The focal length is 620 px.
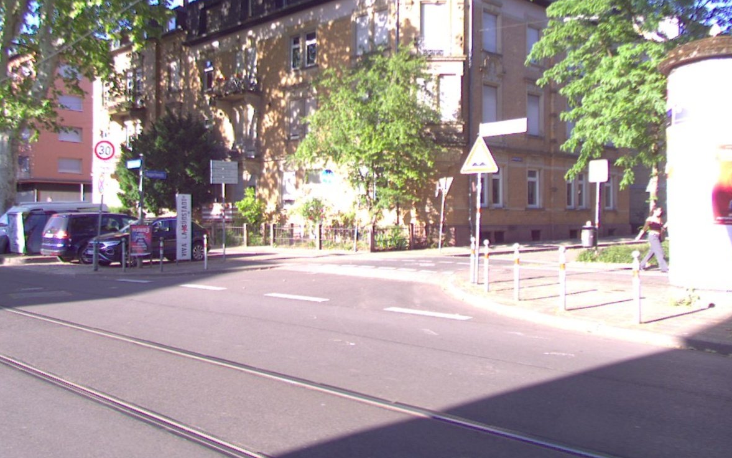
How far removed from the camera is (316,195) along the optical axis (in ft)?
103

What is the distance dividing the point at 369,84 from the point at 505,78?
8553mm

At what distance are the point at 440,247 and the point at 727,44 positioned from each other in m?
17.4

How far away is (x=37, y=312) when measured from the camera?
10.2 metres

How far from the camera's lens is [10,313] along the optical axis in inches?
395

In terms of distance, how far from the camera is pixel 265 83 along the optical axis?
33.4 m

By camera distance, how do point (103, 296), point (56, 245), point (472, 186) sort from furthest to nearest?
1. point (472, 186)
2. point (56, 245)
3. point (103, 296)

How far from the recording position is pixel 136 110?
42093mm

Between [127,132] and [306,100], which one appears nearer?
[306,100]

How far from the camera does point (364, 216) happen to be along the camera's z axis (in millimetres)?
28819

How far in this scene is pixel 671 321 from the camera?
8509 millimetres

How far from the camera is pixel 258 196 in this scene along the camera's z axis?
1334 inches

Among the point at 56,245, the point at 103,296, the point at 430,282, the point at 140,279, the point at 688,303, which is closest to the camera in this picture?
the point at 688,303

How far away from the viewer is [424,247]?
25.9 meters

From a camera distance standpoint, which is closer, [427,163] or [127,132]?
[427,163]

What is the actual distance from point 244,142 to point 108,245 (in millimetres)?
16219

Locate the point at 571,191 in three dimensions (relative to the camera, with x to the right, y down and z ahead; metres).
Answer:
(10.93, -1.97, 33.04)

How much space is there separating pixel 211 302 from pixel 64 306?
250 centimetres

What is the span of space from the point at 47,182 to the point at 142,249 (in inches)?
1668

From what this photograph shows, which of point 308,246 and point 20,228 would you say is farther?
point 308,246

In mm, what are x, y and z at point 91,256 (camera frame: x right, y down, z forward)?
(-8587, 809, 19296)

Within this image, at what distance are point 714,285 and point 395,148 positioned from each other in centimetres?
1567

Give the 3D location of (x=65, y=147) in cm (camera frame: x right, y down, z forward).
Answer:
(-2727, -721, 5568)
